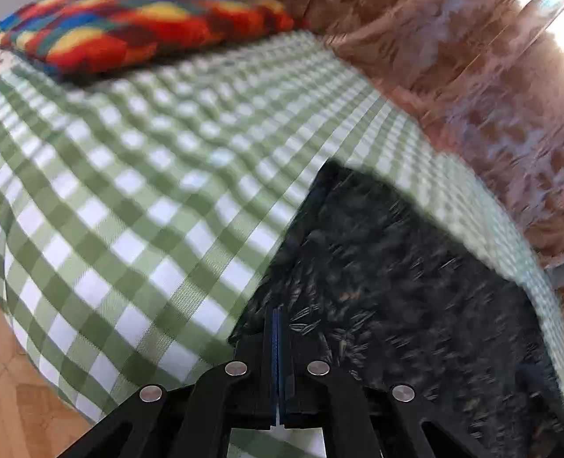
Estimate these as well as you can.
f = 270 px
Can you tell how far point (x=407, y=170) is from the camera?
about 29.1 cm
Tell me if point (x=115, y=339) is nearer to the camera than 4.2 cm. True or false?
false
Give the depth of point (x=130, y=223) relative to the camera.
about 12.2 cm
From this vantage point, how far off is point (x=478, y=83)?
about 29.1 cm
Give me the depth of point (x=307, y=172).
about 21.6 cm
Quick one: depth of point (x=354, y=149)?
about 26.8 cm
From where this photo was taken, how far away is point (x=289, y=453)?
about 9.5 cm
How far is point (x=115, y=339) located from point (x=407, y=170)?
about 31.7 cm
